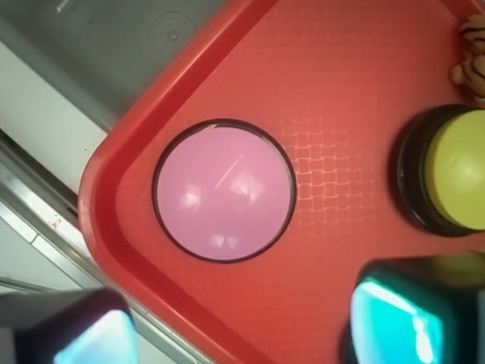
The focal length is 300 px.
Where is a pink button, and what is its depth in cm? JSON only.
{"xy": [224, 191], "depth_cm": 15.1}
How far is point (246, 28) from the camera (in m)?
0.177
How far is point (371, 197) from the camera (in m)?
0.193
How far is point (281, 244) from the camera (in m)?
0.192
